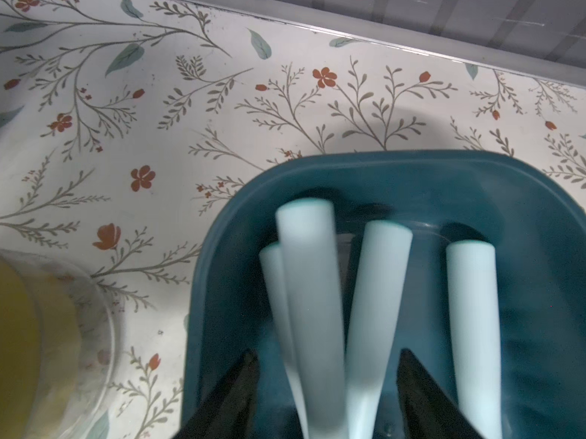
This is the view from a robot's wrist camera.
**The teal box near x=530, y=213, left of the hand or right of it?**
right

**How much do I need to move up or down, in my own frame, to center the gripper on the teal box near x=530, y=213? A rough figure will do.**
up by 37 mm

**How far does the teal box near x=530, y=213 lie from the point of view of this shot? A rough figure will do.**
118 mm

